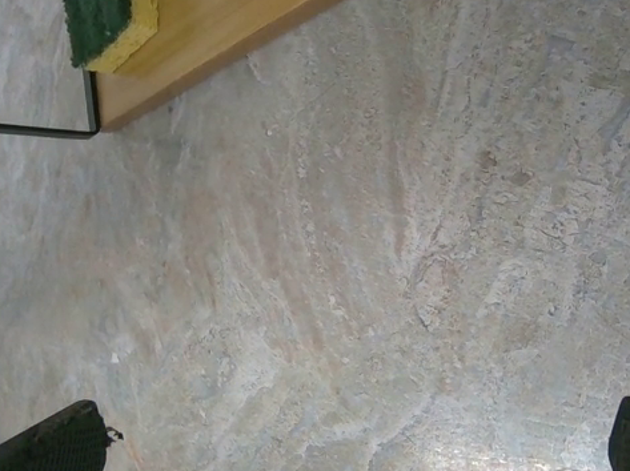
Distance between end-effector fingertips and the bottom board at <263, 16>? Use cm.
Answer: 19.4
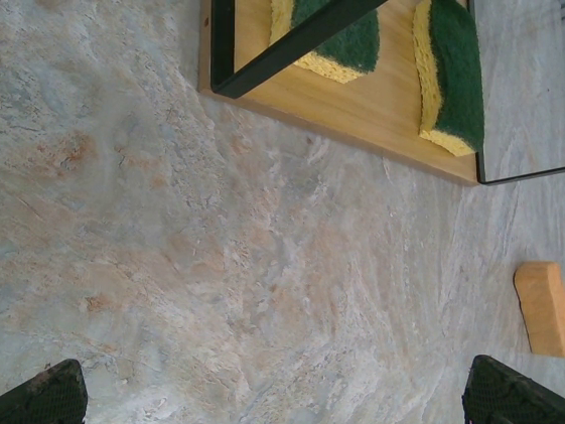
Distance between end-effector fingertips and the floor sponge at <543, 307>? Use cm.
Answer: 44.6
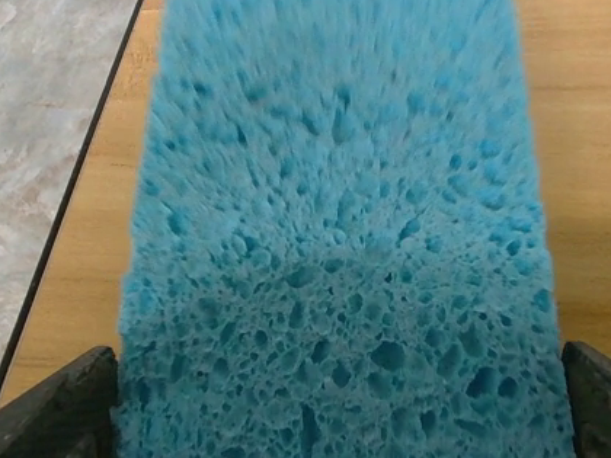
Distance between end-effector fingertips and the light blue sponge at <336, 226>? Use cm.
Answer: 2.5
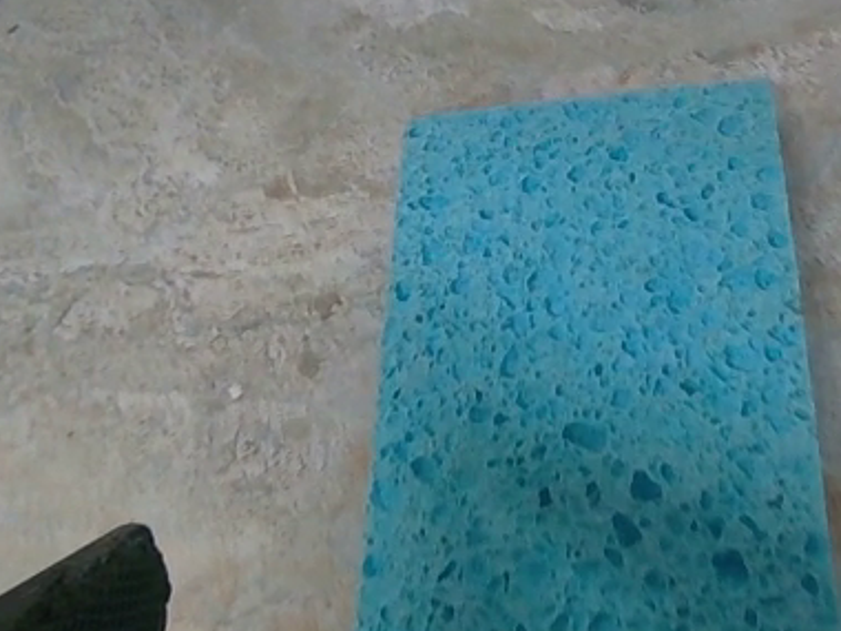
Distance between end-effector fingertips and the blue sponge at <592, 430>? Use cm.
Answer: 4.8
